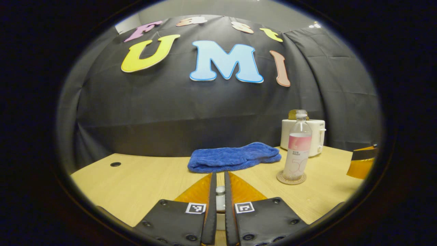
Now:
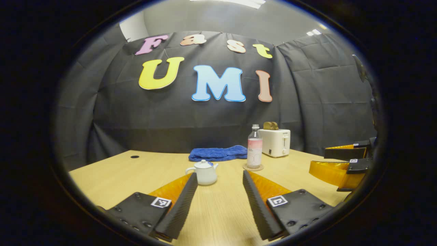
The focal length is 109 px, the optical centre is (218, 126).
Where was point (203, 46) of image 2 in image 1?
[203, 26]
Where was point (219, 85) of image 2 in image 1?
[227, 61]
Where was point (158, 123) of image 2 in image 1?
[144, 116]
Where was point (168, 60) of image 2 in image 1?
[159, 39]
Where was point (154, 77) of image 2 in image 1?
[140, 57]
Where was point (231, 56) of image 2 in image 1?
[239, 34]
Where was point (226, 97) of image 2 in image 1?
[239, 76]
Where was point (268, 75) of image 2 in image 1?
[283, 57]
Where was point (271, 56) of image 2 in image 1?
[281, 40]
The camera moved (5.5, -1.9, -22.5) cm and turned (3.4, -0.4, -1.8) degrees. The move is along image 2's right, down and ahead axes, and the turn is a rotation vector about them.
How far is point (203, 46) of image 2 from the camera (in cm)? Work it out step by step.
In image 1: (203, 26)
Lens distortion: too large to triangulate
Depth ~ 72.0 cm
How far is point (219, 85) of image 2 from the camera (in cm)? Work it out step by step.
In image 1: (227, 61)
Lens distortion: too large to triangulate
Depth ~ 73.2 cm
